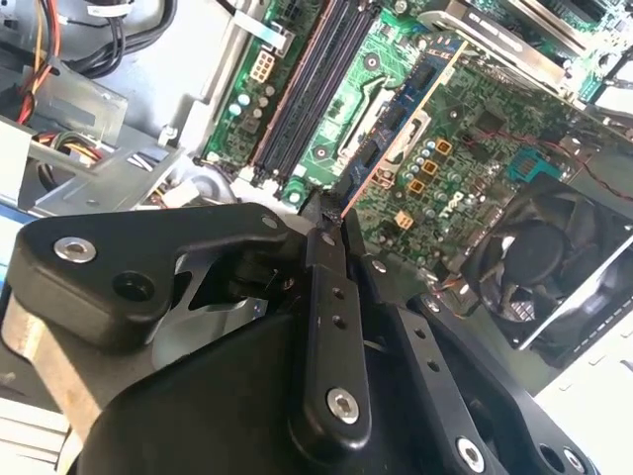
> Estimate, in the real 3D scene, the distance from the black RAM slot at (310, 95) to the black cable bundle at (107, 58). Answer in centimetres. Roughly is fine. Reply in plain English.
~14 centimetres
